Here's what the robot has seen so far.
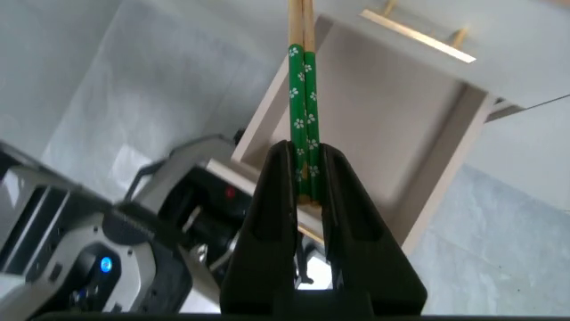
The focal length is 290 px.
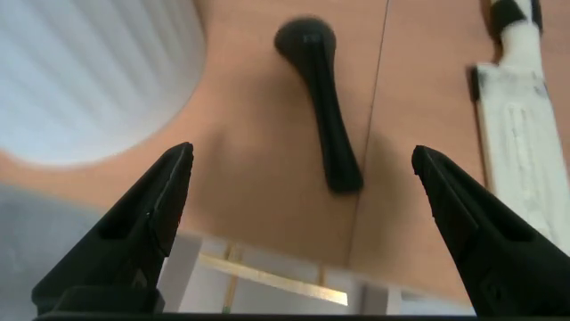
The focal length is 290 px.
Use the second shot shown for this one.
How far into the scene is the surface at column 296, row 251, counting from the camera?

15.4 centimeters

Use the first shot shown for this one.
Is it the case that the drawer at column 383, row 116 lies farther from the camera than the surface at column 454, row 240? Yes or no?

no

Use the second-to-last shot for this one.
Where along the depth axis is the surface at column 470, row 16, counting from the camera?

30.3 centimeters

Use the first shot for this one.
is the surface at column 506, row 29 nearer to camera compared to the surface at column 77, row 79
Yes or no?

yes

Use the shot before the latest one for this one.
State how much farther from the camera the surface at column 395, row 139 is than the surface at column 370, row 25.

19.4 centimeters

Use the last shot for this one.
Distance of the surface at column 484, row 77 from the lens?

19.2 centimeters

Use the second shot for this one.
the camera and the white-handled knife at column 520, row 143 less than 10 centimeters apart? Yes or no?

no

